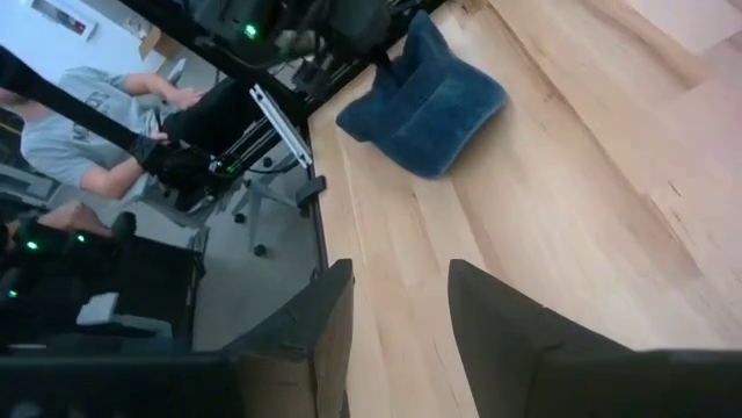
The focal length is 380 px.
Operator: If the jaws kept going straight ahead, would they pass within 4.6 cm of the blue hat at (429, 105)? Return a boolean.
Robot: false
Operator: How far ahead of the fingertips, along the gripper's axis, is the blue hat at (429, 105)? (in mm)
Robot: The blue hat at (429, 105): 355 mm.
